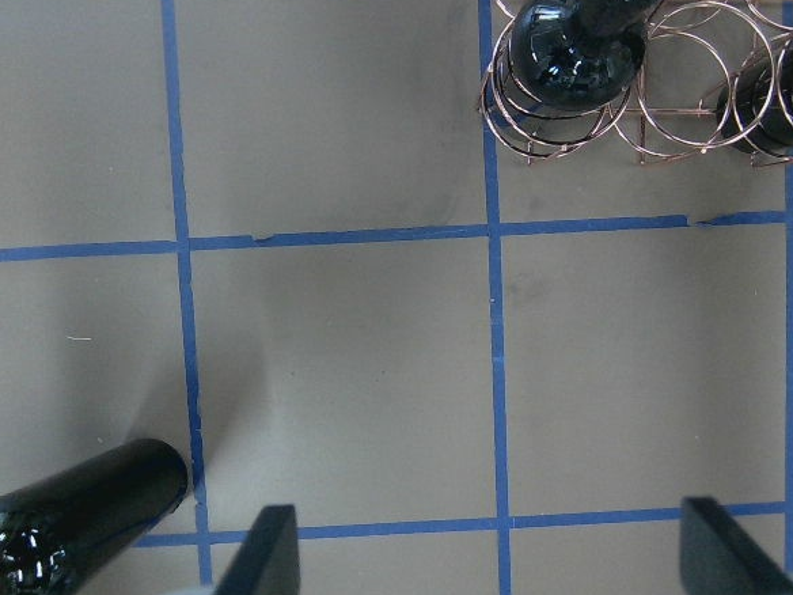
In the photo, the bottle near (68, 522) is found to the left of the gripper.
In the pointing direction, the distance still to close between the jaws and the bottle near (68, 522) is 19 cm.
